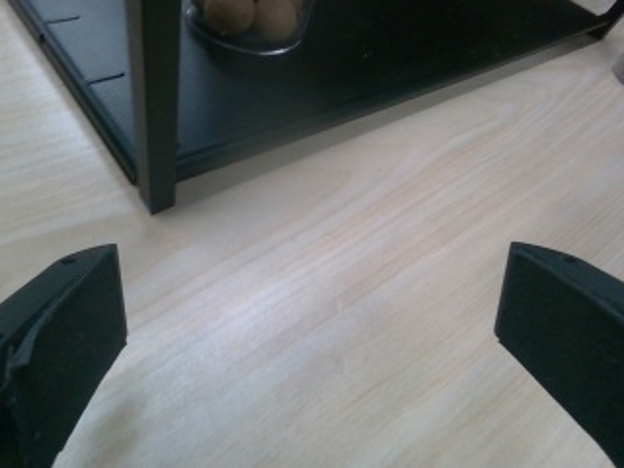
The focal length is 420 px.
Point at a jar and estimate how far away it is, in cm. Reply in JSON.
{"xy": [252, 26], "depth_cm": 20.2}
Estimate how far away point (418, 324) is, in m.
0.15
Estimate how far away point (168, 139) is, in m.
0.13
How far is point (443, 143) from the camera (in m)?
0.21
